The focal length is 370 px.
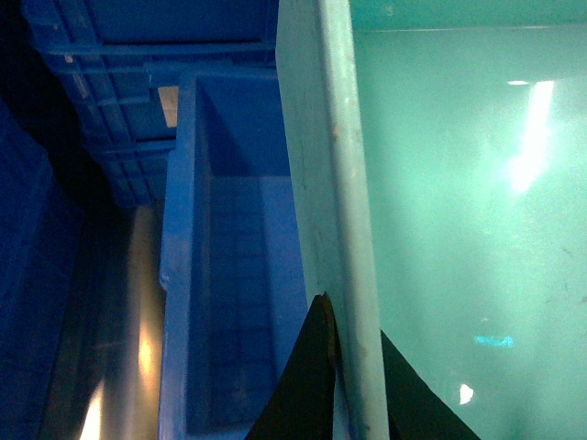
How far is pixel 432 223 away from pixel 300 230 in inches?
2.57

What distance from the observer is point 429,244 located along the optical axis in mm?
161

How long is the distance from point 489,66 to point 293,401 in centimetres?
17.7

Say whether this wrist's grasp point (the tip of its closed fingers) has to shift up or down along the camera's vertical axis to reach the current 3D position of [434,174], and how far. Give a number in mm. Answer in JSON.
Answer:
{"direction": "up", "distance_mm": 47}

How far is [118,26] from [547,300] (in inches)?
17.91

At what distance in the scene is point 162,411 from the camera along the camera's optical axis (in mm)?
221

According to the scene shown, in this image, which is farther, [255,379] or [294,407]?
[255,379]

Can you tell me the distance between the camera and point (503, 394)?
0.518ft

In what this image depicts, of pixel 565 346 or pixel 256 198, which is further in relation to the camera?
pixel 256 198

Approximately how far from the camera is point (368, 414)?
0.216 feet

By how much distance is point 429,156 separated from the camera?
0.543ft

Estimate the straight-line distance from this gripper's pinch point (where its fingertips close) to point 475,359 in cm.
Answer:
9.3

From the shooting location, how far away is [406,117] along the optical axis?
0.546 feet

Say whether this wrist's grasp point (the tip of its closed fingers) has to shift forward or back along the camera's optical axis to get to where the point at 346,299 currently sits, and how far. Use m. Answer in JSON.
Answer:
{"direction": "back", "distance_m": 0.037}

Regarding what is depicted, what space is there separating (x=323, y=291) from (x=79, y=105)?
0.51 m

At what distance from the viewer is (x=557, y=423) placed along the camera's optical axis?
6.28 inches

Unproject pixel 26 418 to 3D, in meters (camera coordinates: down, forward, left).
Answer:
(0.251, 0.492, 0.365)

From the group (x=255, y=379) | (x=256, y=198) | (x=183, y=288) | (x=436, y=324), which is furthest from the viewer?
(x=256, y=198)

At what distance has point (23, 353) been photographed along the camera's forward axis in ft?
1.55

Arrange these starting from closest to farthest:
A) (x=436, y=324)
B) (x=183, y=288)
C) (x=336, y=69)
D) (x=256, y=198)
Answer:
1. (x=336, y=69)
2. (x=436, y=324)
3. (x=183, y=288)
4. (x=256, y=198)

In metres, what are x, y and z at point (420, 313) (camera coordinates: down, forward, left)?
(0.035, 0.156, -0.049)

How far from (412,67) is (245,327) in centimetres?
33.3

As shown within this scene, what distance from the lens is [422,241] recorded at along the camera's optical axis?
16.1 centimetres

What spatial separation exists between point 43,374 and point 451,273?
0.61 metres

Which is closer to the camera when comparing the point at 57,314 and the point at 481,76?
the point at 481,76

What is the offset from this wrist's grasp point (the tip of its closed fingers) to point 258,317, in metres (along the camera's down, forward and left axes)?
(0.080, 0.329, 0.060)

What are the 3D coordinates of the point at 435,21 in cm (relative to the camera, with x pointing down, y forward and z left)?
(-9.4, 16.8, -6.0)
